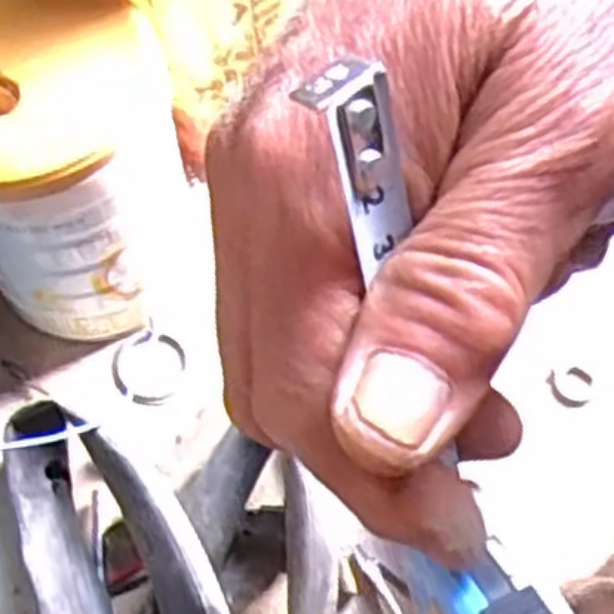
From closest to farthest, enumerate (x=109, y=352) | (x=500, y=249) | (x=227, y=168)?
(x=500, y=249) < (x=227, y=168) < (x=109, y=352)

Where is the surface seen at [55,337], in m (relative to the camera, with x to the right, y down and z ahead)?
(-0.152, 0.018, 0.590)

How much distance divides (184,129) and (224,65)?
72mm

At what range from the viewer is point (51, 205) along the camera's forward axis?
1.509 feet

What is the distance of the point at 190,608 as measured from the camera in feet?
1.550

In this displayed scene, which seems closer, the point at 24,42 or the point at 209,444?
the point at 24,42

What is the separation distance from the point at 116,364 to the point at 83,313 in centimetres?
4.0

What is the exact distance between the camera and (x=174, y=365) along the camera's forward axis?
0.584m

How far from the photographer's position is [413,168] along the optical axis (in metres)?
0.161

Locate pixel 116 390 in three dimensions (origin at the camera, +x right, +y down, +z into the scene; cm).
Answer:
(-11.1, 4.9, 57.2)

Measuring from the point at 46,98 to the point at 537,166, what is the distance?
0.358 metres

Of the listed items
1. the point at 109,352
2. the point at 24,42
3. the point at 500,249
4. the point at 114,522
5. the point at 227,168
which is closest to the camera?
the point at 500,249

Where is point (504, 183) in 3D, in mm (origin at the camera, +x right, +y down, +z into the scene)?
(30, -19, 156)

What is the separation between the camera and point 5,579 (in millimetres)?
535

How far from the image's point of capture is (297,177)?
0.161 metres

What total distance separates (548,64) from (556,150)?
13 mm

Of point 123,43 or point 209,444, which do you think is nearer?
point 123,43

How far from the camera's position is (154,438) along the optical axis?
21.60 inches

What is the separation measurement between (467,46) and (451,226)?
2.7cm

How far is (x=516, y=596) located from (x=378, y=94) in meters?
0.101

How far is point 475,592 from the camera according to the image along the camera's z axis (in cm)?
19.5

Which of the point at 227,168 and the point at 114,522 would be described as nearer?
the point at 227,168

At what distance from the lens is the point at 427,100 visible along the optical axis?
0.516 ft
